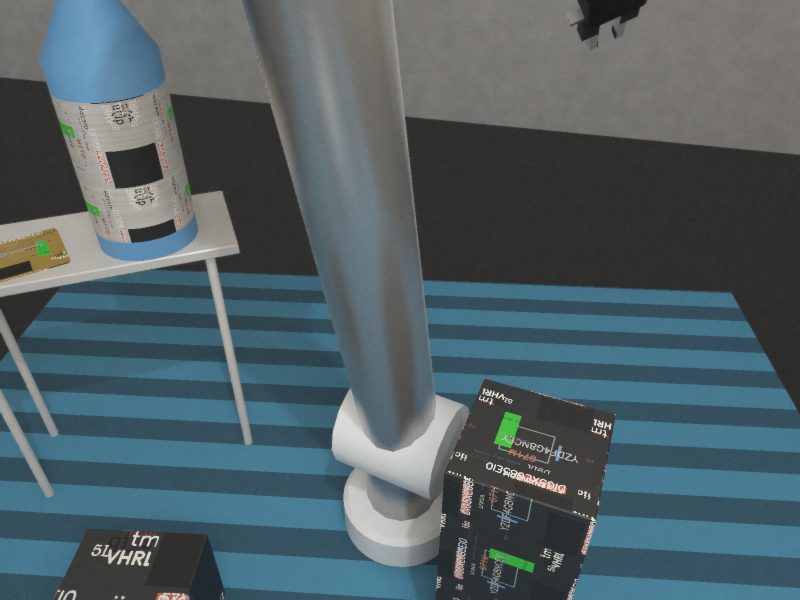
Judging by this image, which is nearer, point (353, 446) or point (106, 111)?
point (106, 111)

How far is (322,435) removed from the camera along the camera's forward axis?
23.85 inches

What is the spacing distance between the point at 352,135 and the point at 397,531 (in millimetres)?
334

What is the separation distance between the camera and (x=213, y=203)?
51.6cm

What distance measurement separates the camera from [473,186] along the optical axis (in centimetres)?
288.6

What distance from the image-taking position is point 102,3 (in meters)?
0.373

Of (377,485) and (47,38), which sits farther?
(377,485)

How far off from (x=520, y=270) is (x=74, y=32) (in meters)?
2.095

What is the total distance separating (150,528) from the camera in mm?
528

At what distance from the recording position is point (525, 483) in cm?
32.6

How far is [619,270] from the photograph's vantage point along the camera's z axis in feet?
7.778

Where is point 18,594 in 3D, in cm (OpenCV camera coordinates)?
(-28.3, 21.8, 48.4)

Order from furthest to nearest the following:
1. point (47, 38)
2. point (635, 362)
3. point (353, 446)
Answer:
point (635, 362) > point (353, 446) > point (47, 38)

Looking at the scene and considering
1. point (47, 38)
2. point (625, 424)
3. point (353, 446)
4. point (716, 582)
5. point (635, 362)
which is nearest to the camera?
point (47, 38)

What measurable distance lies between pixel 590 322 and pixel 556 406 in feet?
1.290

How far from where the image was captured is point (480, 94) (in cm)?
335.5

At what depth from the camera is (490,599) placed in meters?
0.384

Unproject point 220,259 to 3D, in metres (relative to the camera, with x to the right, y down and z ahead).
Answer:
(-0.666, -0.150, 2.424)

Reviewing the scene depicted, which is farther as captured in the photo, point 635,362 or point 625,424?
point 635,362

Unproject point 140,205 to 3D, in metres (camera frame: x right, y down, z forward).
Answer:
(-0.170, -0.062, 0.428)

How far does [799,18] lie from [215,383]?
316.5 cm

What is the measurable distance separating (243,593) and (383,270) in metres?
0.310

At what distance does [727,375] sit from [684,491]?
0.170 meters
